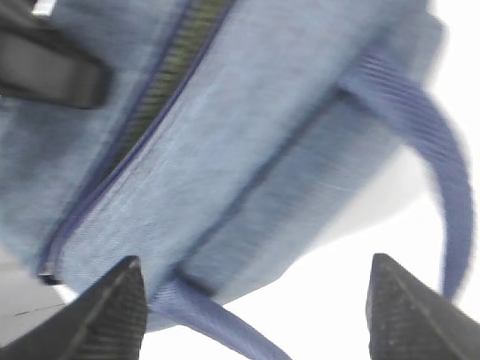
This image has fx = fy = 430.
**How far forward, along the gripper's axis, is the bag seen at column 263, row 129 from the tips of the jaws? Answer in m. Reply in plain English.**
0.050 m.

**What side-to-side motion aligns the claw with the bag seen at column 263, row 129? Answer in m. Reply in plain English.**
Best guess: 0.005 m right.

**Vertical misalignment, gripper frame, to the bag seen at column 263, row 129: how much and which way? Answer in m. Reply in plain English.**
Just 0.030 m up.

